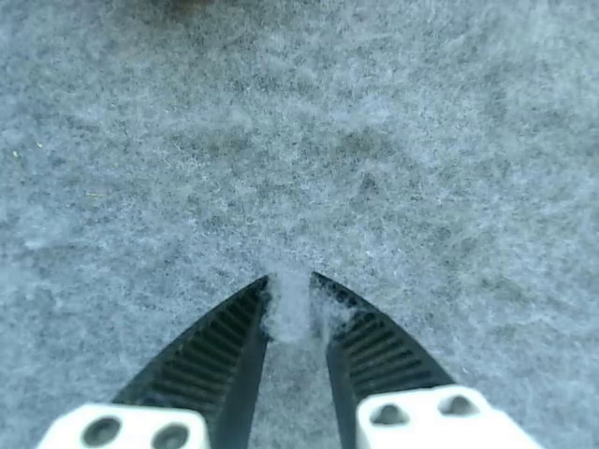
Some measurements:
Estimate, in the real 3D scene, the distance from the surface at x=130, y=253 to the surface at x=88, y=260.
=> About 1.4 cm
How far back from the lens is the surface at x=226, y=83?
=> About 14.1 cm
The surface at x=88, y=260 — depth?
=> About 13.8 cm
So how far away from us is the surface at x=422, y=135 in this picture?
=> About 13.7 cm
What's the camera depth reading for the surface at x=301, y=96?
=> About 13.9 cm
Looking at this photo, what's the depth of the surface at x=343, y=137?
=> About 13.8 cm
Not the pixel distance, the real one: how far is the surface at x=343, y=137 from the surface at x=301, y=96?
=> About 1.9 cm
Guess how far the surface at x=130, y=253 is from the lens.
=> About 13.8 cm
